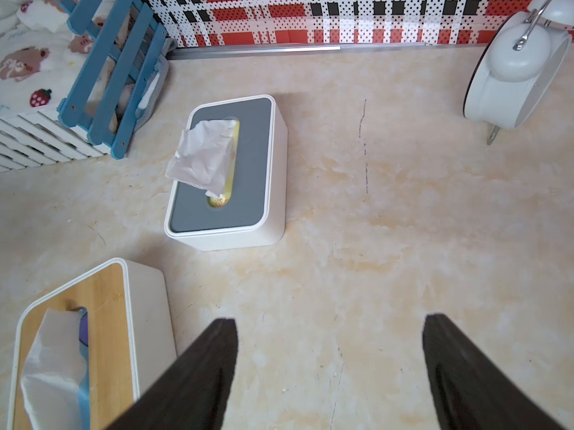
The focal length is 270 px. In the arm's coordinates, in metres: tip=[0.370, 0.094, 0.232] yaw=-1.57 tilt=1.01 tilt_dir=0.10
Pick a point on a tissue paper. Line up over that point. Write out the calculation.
Tissue paper: at (55, 364)
Going straight down, the gripper lands at: (360, 350)
Offset right in the picture ≈ -0.265 m
Offset up in the picture ≈ -0.013 m
Picture right, in the arm's axes = (cos(yaw), sin(yaw)) = (cos(-1.57), sin(-1.57)) = (0.001, -1.000)
Picture up, in the arm's axes = (-sin(yaw), cos(yaw)) = (1.000, 0.001)
Move = offset right · picture right + offset up · picture up = -0.265 · (0.001, -1.000) + (-0.013) · (1.000, 0.001) = (-0.013, 0.265) m
Goal = tip + move = (0.370, 0.094) + (-0.013, 0.265) = (0.357, 0.359) m
Distance to move = √((-0.013)² + 0.265²) = 0.265 m
Already lined up (within 0.02 m)? 0.265 ≥ 0.02, so no
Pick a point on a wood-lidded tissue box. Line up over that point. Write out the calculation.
Wood-lidded tissue box: at (114, 321)
Going straight down, the gripper lands at: (360, 350)
Offset right in the picture ≈ -0.240 m
Offset up in the picture ≈ 0.021 m
Picture right, in the arm's axes = (cos(yaw), sin(yaw)) = (cos(-1.57), sin(-1.57)) = (0.001, -1.000)
Picture up, in the arm's axes = (-sin(yaw), cos(yaw)) = (1.000, 0.001)
Move = offset right · picture right + offset up · picture up = -0.240 · (0.001, -1.000) + 0.021 · (1.000, 0.001) = (0.021, 0.240) m
Goal = tip + move = (0.370, 0.094) + (0.021, 0.240) = (0.391, 0.334) m
Distance to move = √(0.021² + 0.240²) = 0.241 m
Already lined up (within 0.02 m)? 0.241 ≥ 0.02, so no
